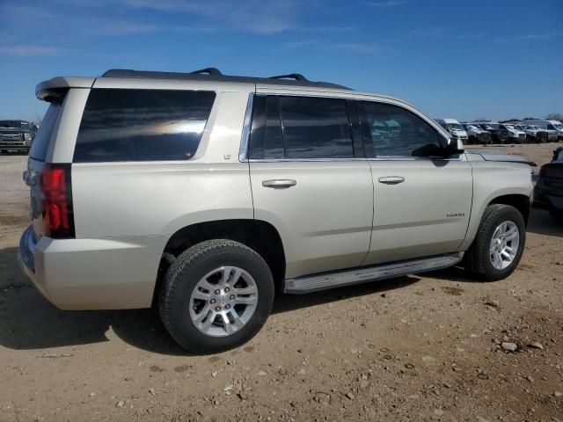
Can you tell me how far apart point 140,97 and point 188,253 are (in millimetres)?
1095

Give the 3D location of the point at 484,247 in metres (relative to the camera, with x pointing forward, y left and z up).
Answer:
(4.77, -1.99, -0.36)

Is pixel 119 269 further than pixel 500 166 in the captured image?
No

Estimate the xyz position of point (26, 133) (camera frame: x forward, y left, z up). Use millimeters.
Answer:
(24266, 12733, 3893)

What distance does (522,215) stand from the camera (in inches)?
202

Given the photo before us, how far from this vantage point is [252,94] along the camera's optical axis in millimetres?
3623

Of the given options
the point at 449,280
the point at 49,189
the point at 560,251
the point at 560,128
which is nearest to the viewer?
the point at 49,189

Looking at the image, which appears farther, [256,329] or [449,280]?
[449,280]

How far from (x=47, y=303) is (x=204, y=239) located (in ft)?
6.04

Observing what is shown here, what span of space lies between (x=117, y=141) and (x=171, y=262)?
0.90m

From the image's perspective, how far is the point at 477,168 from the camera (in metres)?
4.62

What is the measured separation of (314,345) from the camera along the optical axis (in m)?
3.57

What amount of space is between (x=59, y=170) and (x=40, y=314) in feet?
5.83

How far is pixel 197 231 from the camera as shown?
346cm

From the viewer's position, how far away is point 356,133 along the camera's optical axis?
4070 mm

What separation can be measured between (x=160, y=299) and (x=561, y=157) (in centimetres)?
763

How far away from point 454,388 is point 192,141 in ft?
7.63

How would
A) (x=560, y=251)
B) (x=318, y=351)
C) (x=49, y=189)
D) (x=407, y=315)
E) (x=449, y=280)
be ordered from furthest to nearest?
(x=560, y=251)
(x=449, y=280)
(x=407, y=315)
(x=318, y=351)
(x=49, y=189)

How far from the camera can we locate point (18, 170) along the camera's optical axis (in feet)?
50.2

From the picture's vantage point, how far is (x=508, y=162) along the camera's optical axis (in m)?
4.94

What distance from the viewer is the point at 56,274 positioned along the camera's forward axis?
9.78 feet

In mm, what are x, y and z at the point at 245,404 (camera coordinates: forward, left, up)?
(2852, 209, -1140)

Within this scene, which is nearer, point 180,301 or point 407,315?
point 180,301
